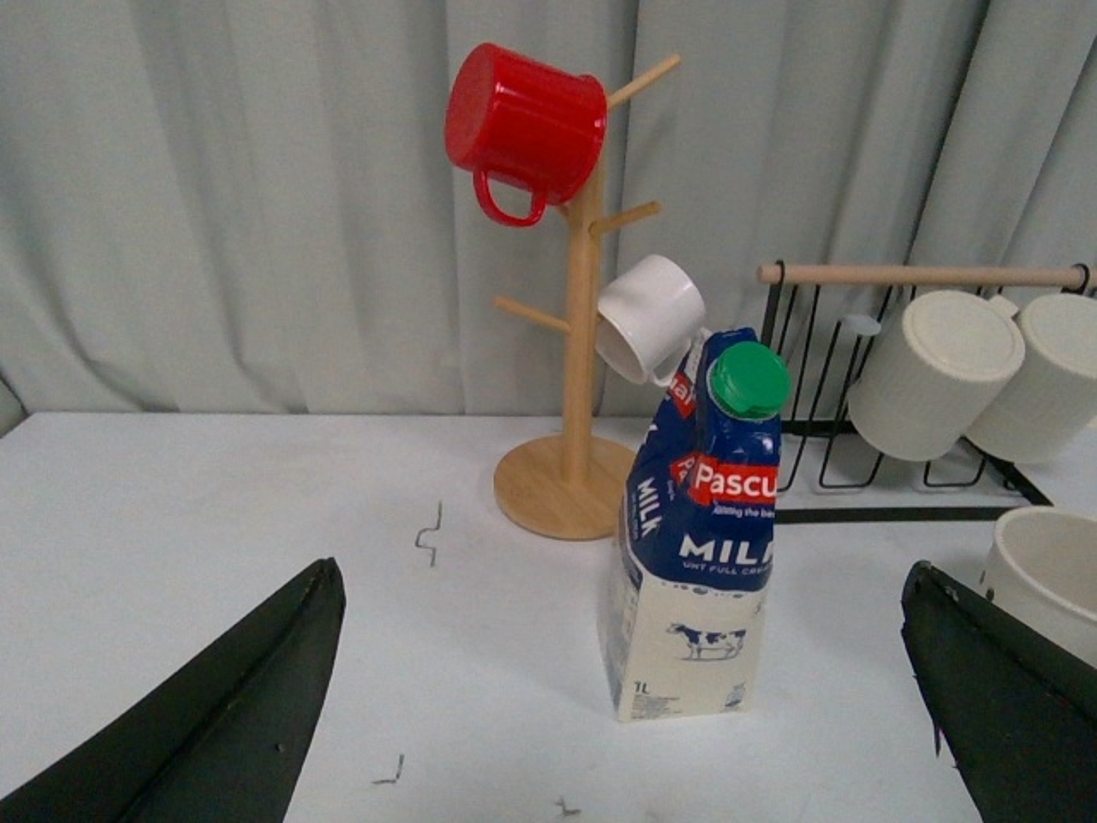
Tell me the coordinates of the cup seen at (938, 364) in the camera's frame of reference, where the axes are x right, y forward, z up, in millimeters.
[239, 416, 35]
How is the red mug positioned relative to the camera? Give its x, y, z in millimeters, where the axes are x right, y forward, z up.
[-13, 354, 157]
